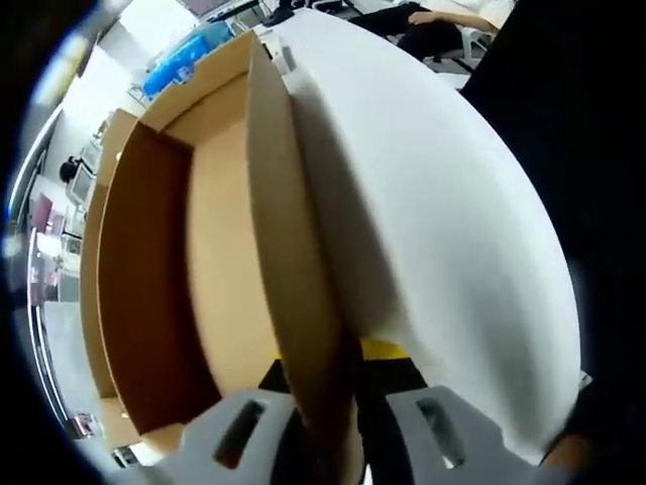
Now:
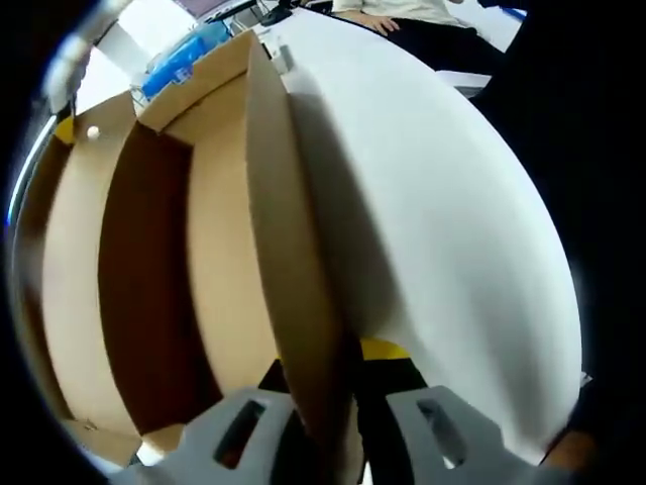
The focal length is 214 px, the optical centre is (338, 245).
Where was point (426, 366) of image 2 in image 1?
[426, 366]
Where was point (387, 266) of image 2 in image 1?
[387, 267]
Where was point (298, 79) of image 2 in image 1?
[299, 80]
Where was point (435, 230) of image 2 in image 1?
[435, 233]
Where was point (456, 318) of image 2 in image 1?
[455, 320]
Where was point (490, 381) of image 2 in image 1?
[488, 382]
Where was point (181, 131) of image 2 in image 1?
[181, 132]
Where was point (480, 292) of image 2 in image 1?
[479, 294]
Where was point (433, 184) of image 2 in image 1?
[433, 187]
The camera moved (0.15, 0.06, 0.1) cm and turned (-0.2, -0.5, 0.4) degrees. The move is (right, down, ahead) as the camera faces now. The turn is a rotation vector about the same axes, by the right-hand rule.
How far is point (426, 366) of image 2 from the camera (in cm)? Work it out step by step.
Match in image 1: (426, 366)
Lens distortion: too large to triangulate
Depth by eye ≈ 11.2 cm
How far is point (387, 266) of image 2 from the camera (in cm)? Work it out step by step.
Match in image 1: (387, 267)
Lens distortion: small
With the camera's turn undone = (387, 267) rotated by (0.2, 0.5, -0.4) degrees = (389, 266)
Shift in x = 389 - 387 = 2 px, too small to triangulate
Depth by eye ≈ 13.0 cm
